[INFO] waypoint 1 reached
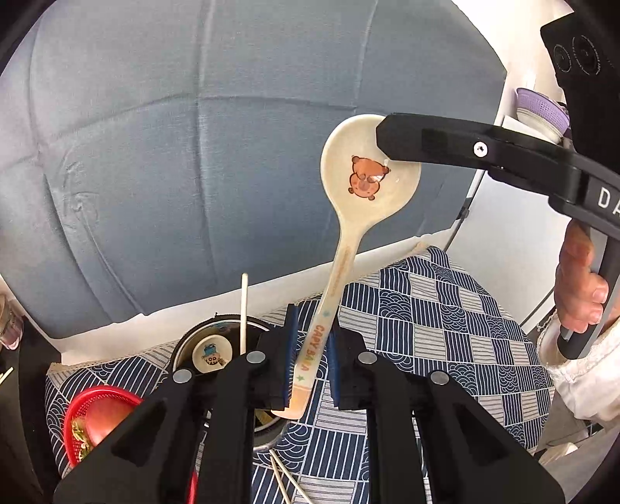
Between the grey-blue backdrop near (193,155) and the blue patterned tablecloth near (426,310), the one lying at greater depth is the blue patterned tablecloth.
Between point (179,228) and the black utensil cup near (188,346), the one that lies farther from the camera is point (179,228).
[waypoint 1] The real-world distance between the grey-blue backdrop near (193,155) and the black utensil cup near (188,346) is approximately 19.1 centimeters.
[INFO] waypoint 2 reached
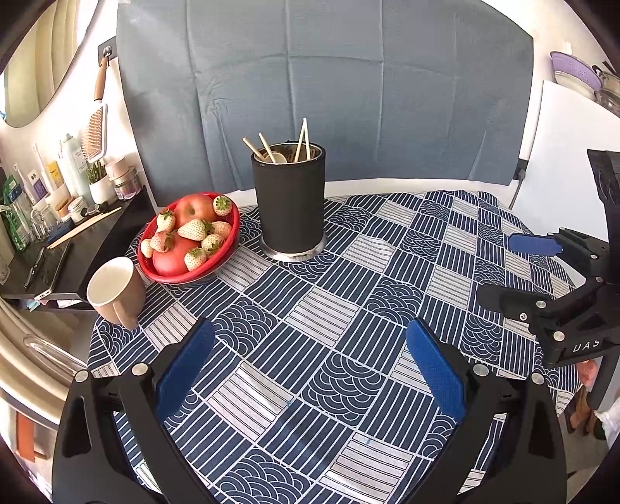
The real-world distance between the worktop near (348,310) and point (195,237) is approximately 23.1 centimeters.
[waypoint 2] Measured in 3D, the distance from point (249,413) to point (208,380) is 6.4 centimeters.
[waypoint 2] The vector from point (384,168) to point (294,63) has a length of 33.9 centimeters.
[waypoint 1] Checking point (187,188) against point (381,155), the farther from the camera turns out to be point (187,188).
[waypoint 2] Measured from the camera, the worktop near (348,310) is 30.9 centimeters away.
